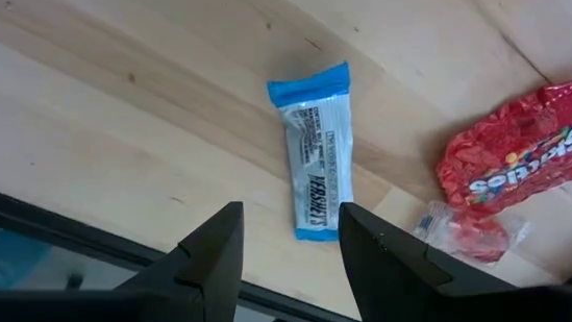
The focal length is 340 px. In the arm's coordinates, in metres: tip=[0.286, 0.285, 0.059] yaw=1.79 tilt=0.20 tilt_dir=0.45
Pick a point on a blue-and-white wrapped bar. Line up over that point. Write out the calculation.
Blue-and-white wrapped bar: at (316, 156)
Going straight down, the gripper lands at: (286, 144)
Error right in the picture ≈ 0.013 m
Error up in the picture ≈ -0.003 m
Picture right, in the arm's axes = (cos(yaw), sin(yaw)) = (cos(1.79), sin(1.79)) = (-0.217, 0.976)
Picture up, in the arm's axes = (-sin(yaw), cos(yaw)) = (-0.976, -0.217)
Move = error right × picture right + error up × picture up = 0.013 × (-0.217, 0.976) + (-0.003) × (-0.976, -0.217) = (0.000, 0.013) m
Target = tip + move = (0.286, 0.285) + (0.000, 0.013) = (0.286, 0.298) m
Distance to move = √(0.000² + 0.013²) = 0.013 m
Lined up to begin with (within 0.02 m)? 0.013 < 0.02, so yes
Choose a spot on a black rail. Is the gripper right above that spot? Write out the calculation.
Black rail: at (60, 228)
Going straight down, the gripper lands at: (286, 144)
Error right in the picture ≈ -0.112 m
Error up in the picture ≈ -0.044 m
Picture right, in the arm's axes = (cos(yaw), sin(yaw)) = (cos(1.79), sin(1.79)) = (-0.217, 0.976)
Picture up, in the arm's axes = (-sin(yaw), cos(yaw)) = (-0.976, -0.217)
Move = error right × picture right + error up × picture up = -0.112 × (-0.217, 0.976) + (-0.044) × (-0.976, -0.217) = (0.067, -0.100) m
Target = tip + move = (0.286, 0.285) + (0.067, -0.100) = (0.353, 0.185) m
Distance to move = √(0.067² + (-0.100)²) = 0.120 m
Lined up (within 0.02 m)? 0.120 ≥ 0.02, so no
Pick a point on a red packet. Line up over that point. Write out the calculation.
Red packet: at (520, 149)
Going straight down, the gripper lands at: (286, 144)
Error right in the picture ≈ 0.115 m
Error up in the picture ≈ -0.007 m
Picture right, in the arm's axes = (cos(yaw), sin(yaw)) = (cos(1.79), sin(1.79)) = (-0.217, 0.976)
Picture up, in the arm's axes = (-sin(yaw), cos(yaw)) = (-0.976, -0.217)
Move = error right × picture right + error up × picture up = 0.115 × (-0.217, 0.976) + (-0.007) × (-0.976, -0.217) = (-0.018, 0.114) m
Target = tip + move = (0.286, 0.285) + (-0.018, 0.114) = (0.268, 0.399) m
Distance to move = √((-0.018)² + 0.114²) = 0.115 m
Lined up to begin with (within 0.02 m)? 0.115 ≥ 0.02, so no
